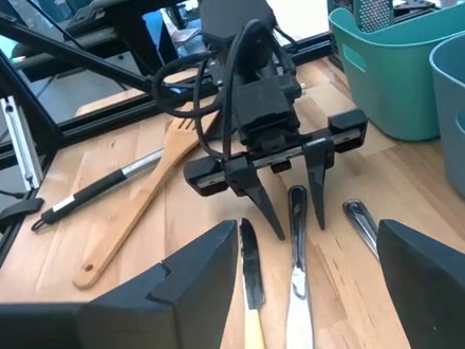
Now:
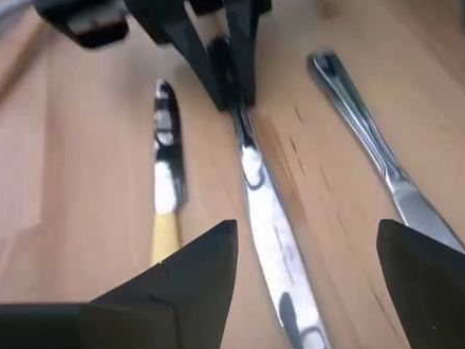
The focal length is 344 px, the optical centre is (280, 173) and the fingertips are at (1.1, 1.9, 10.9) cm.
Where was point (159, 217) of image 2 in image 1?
[247, 312]
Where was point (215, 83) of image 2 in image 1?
[277, 223]
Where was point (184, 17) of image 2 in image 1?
[258, 184]
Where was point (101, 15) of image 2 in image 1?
[217, 177]
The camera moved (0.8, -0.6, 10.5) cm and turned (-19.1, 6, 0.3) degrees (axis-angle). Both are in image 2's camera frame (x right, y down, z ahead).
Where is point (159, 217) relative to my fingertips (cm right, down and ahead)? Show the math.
Same point in image 1: (247, 312)
Lens distortion: small
Corrected for the turn = (247, 312) rotated by (19.1, -6, -0.3) degrees = (214, 192)
Shift in x = 214 - 159 = 55 px
Pixels from centre = 214 - 280 = -66 px
Depth = (focal length * move right - pixels from centre * move ahead) / shift = (344 * 0.8 - (-66) * 10.5) / 55 = (275.2 - (-693)) / 55 = 968.2 / 55 = 17.6 cm
Right of the camera = (x - centre x) * depth / focal length = (159 - 280) * 17.6 / 344 = -6.2 cm
Down from the camera = (y - centre y) * depth / focal length = (217 - 173) * 17.6 / 344 = 2.3 cm
Offset = (right, down, depth) - fingertips = (-6.2, 2.3, 17.6) - (1.1, 1.9, 10.9) = (-7.3, 0.4, 6.7) cm
Between the fingers? no
